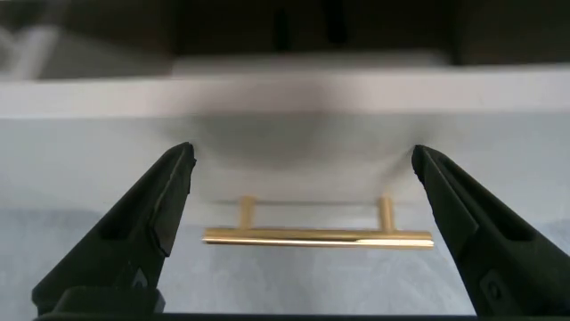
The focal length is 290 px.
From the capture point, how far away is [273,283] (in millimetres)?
608

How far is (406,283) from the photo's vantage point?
58.7 cm

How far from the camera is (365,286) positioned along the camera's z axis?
0.591m

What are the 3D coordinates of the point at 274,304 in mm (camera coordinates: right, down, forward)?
(-20, 301, 593)

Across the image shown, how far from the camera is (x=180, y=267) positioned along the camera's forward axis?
0.640 m

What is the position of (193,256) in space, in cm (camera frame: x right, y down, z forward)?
(-20.5, 21.9, 64.6)

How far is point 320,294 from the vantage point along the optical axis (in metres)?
0.593

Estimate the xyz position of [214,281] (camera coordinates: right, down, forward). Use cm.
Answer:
(-15.3, 26.5, 62.1)

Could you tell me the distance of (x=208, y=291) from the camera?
0.614m

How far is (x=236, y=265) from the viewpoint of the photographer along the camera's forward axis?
629 mm

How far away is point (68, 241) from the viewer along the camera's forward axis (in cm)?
69.7

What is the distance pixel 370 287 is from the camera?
1.935ft
